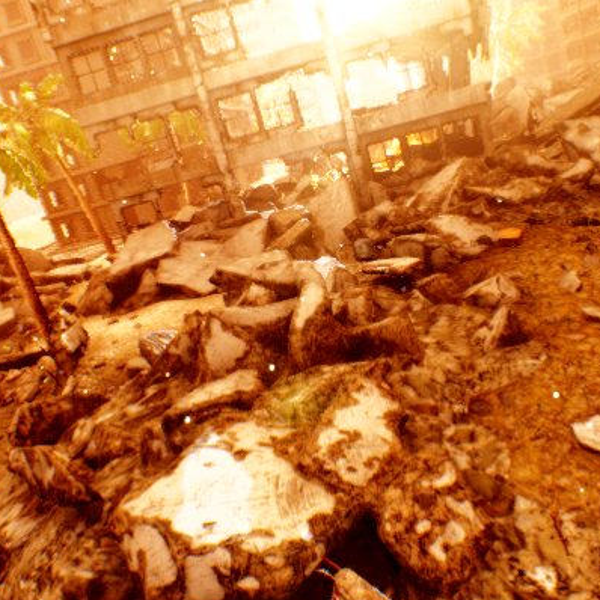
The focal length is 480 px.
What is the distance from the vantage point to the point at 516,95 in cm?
2723

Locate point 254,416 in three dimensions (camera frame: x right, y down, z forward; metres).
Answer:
(-0.52, 1.30, 5.86)

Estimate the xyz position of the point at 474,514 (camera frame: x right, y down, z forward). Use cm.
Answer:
(152, 182, 443)

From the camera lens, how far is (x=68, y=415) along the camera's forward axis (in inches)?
297

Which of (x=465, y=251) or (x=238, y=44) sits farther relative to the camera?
(x=238, y=44)

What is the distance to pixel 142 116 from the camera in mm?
17882

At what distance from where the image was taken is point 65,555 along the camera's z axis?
5097 millimetres

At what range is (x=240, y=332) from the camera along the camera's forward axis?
7.54 meters

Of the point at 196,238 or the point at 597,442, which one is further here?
the point at 196,238

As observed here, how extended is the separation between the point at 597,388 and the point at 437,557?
9.09 feet

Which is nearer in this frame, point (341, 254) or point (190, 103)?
point (341, 254)

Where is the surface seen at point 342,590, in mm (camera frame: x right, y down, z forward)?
(306, 1945, 3626)

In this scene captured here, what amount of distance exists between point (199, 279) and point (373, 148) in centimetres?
1866

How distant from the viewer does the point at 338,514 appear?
14.8ft

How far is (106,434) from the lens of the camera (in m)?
6.26

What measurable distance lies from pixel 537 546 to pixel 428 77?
15.9 metres

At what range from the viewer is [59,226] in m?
44.4

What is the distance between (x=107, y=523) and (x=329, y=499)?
1.99 m

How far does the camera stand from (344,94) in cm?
1662

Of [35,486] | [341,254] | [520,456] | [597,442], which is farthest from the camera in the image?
[341,254]

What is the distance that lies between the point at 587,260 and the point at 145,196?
628 inches

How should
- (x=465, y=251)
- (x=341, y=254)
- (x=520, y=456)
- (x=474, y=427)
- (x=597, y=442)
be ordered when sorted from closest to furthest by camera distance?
(x=597, y=442), (x=520, y=456), (x=474, y=427), (x=465, y=251), (x=341, y=254)

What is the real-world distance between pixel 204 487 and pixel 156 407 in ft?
7.88
